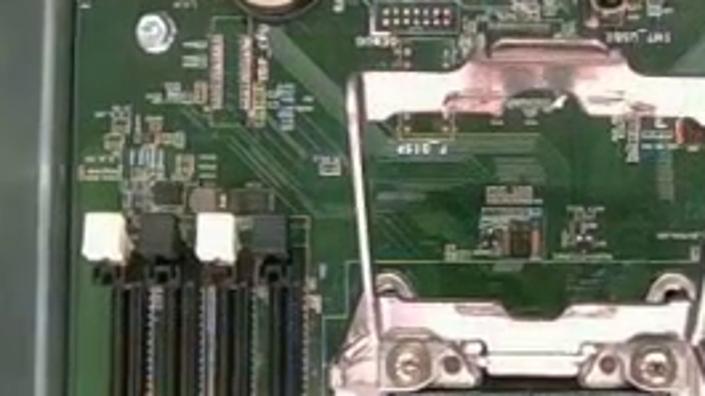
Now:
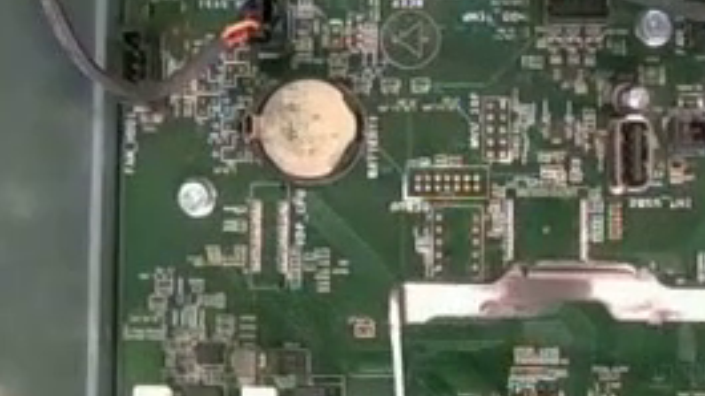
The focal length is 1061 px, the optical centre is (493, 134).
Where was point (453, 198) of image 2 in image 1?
[422, 32]
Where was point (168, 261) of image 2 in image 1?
[126, 99]
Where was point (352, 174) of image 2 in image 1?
[317, 7]
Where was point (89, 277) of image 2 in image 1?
[41, 110]
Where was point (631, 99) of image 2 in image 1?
out of view
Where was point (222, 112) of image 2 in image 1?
out of view
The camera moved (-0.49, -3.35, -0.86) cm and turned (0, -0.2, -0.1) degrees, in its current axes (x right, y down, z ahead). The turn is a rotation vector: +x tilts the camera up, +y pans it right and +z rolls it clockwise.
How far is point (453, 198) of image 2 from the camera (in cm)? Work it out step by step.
Match in image 1: (422, 32)
Lens distortion: small
With the camera's turn undone = (422, 32) rotated by (0, 0.2, 0.1) degrees = (426, 32)
Shift in y = 32 − 198 = -166 px
Pixels from centre = 32 − 134 = -102 px
Depth = (focal length × move down − pixels from centre × move ahead) ÷ shift = (1061 × (-3.35) − (-102) × (-0.86)) ÷ (-166) = (-3554.35 − 87.72) ÷ (-166) = -3642.07 ÷ (-166) = 21.9 cm
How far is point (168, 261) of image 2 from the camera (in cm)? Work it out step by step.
Match in image 1: (126, 99)
Lens distortion: small
With the camera's turn undone = (126, 99) rotated by (0, 0.2, 0.1) degrees = (130, 98)
Shift in y = 98 − 261 = -163 px
Pixels from centre = 98 − 134 = -36 px
Depth = (focal length × move down − pixels from centre × move ahead) ÷ shift = (1061 × (-3.35) − (-36) × (-0.86)) ÷ (-163) = (-3554.35 − 30.96) ÷ (-163) = -3585.31 ÷ (-163) = 22.0 cm
